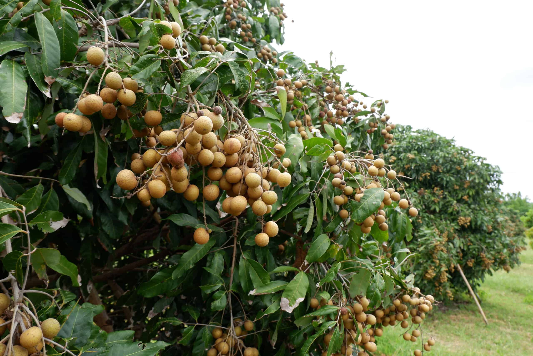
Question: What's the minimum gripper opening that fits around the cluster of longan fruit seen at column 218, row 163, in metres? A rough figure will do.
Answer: 0.21

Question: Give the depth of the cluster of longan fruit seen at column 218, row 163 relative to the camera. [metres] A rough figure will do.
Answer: 0.59

